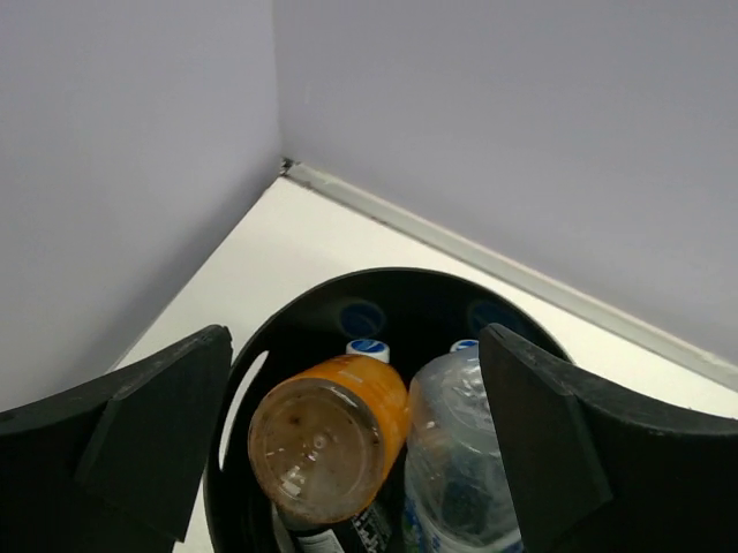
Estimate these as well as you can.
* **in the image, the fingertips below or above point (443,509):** Above
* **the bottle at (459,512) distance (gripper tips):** 11 centimetres
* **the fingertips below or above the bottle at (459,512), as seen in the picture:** Above
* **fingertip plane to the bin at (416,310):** 8 centimetres
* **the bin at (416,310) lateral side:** Right
